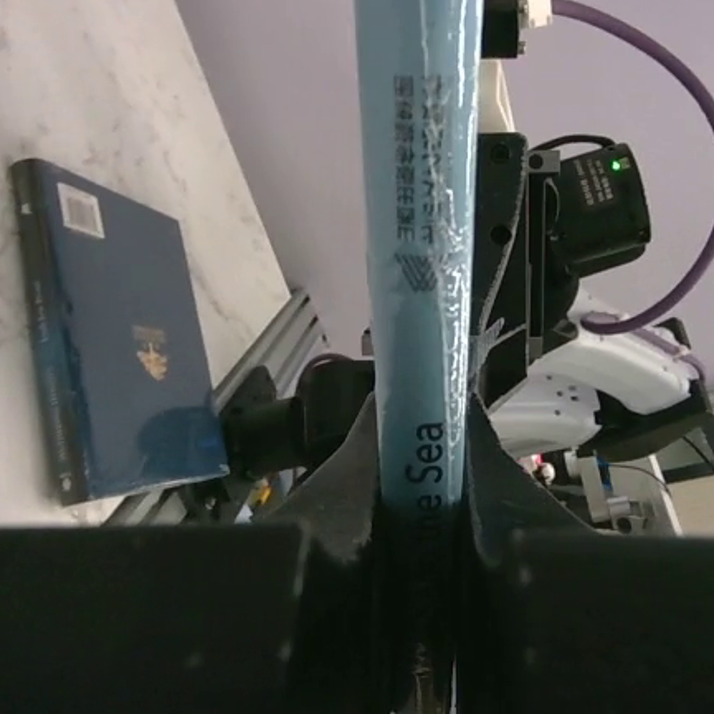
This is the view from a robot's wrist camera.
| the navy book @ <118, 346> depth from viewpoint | 42.2 centimetres |
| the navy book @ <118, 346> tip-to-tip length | 21.5 centimetres |
